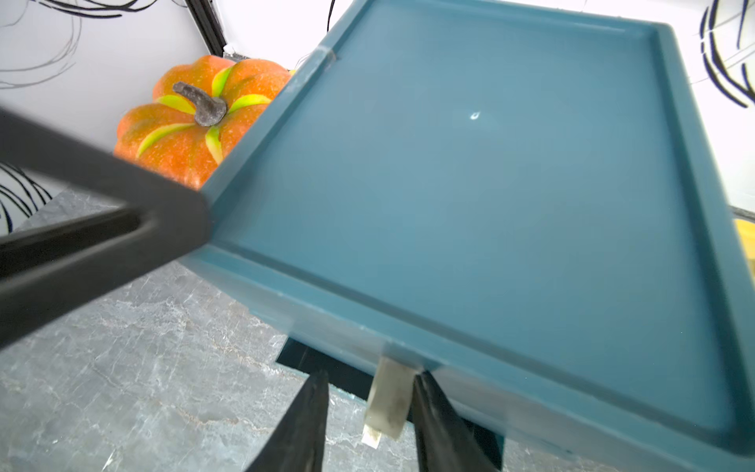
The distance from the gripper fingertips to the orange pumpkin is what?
28.3 centimetres.
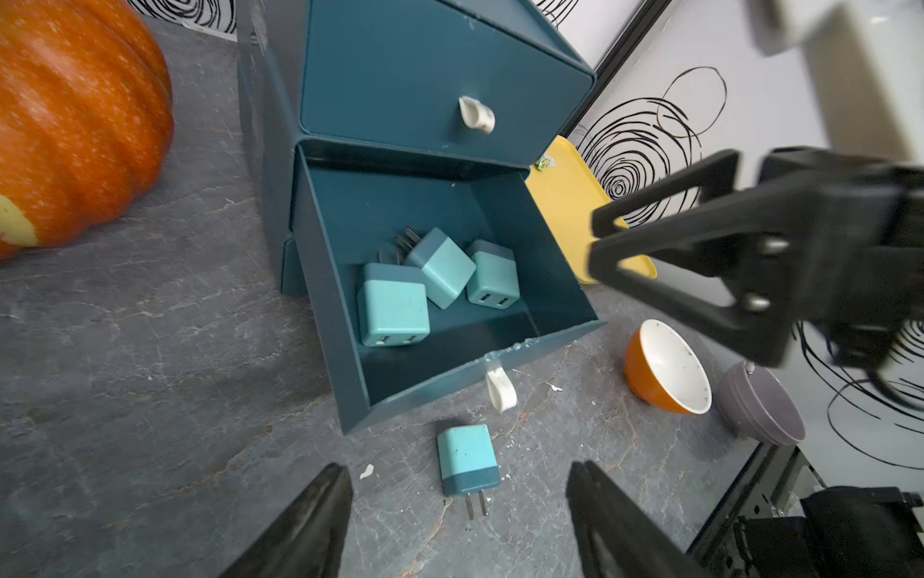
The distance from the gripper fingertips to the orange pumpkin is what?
26.8 centimetres.
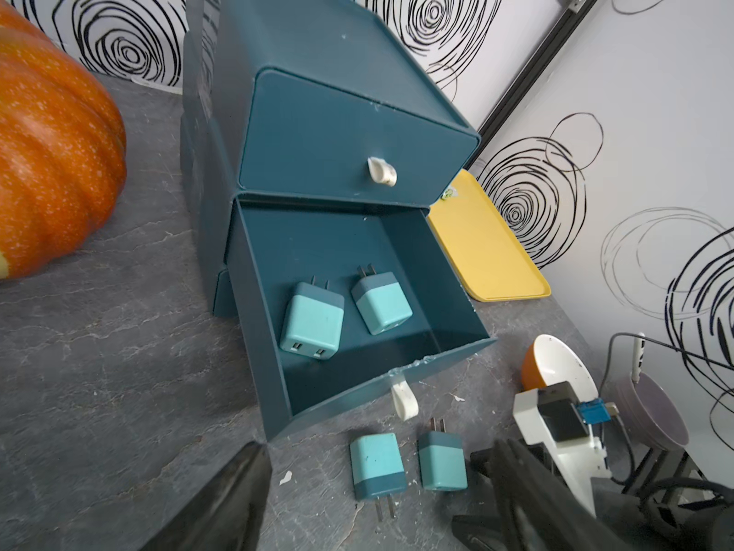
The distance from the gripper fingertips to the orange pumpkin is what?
27.6 centimetres.
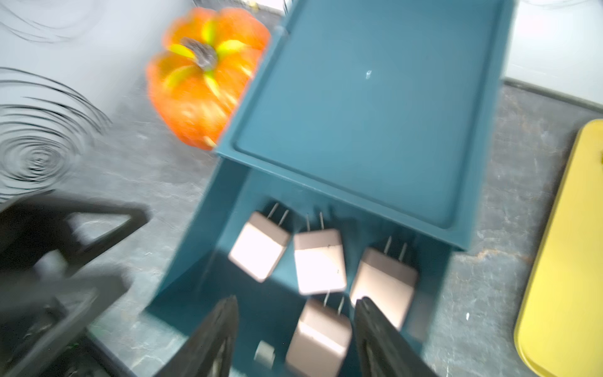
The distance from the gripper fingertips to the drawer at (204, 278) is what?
14.9 centimetres.
